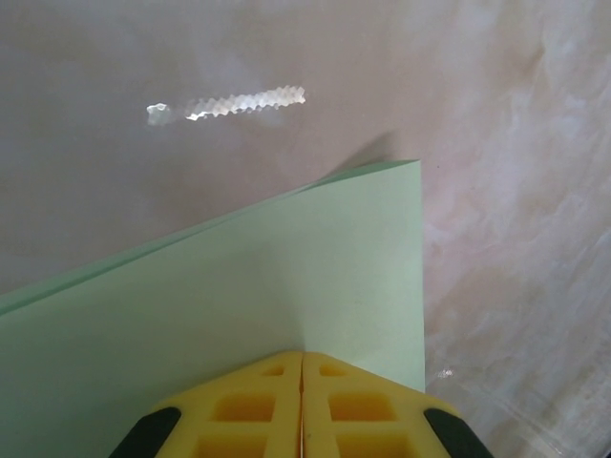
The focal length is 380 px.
Q: Between the spot at pixel <346, 416> and the spot at pixel <522, 197>, which is nearer the lens?
A: The spot at pixel <346, 416>
Q: Between the spot at pixel <410, 118> and the spot at pixel <474, 49>, what's the distance?
A: 0.025 m
Q: At what distance from the camera does the spot at pixel <474, 49> appear?
A: 0.090 m
